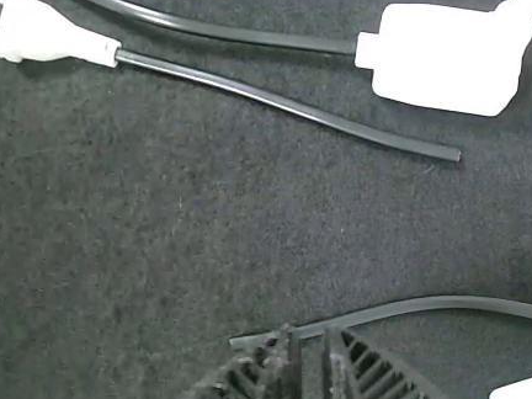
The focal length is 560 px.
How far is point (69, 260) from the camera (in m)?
0.202
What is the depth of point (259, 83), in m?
0.207
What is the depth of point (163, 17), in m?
0.206
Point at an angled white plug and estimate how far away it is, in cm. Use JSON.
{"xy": [440, 57], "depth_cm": 19.1}
